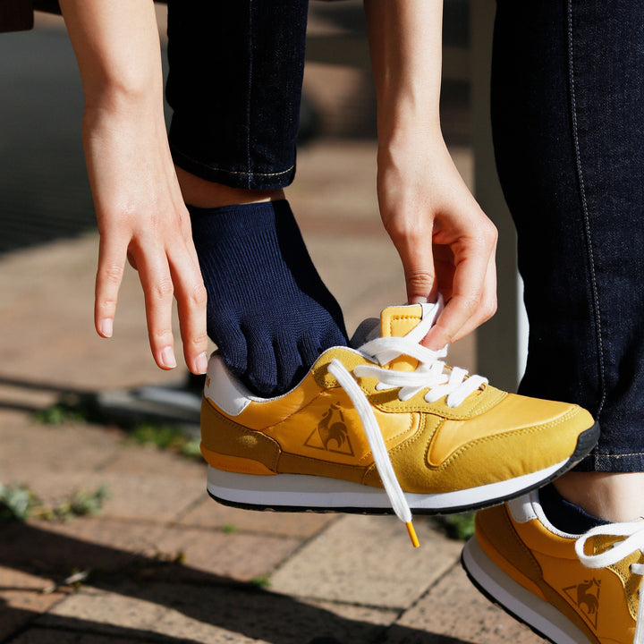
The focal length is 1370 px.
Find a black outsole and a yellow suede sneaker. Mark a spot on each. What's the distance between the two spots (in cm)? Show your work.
Black outsole: pixel (571, 463), depth ≈ 87.1 cm
Yellow suede sneaker: pixel (384, 433), depth ≈ 90.6 cm
Gap across the image ≈ 11.8 cm
Depth gap = 90.6 - 87.1 = 3.5 cm
Straight-line distance = √(gap across the image² + depth gap²) = √(11.8² + 3.5²) = 12.3 cm
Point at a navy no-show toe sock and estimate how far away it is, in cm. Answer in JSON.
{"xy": [263, 295], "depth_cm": 97.6}
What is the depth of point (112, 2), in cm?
84.4
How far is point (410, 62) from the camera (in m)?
0.923
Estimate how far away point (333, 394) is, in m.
0.917
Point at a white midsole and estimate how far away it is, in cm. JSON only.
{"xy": [355, 493], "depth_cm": 91.8}
